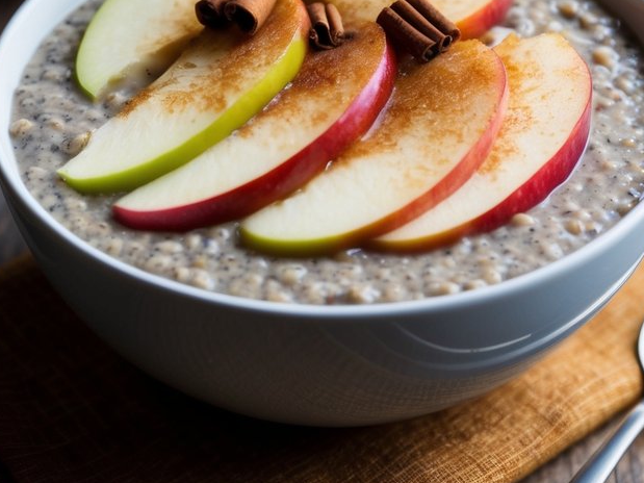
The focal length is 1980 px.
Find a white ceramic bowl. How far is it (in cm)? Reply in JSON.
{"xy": [342, 335], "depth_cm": 39.4}
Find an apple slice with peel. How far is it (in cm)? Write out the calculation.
Pixel: (273, 141)
Edges: (142, 229), (394, 59)
Size in the image = √((394 - 142)² + (229 - 59)²) = 304 px
Actual size ≈ 6.5 cm
Distance = focal length × actual size / size in the image = 1980 × 6.5 / 304 = 42.3 cm
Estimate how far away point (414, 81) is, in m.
0.445
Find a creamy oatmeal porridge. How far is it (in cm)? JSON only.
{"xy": [365, 273], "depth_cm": 40.9}
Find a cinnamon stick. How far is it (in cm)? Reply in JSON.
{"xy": [237, 3], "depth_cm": 44.9}
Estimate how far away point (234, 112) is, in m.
0.433
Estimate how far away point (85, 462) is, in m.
0.431
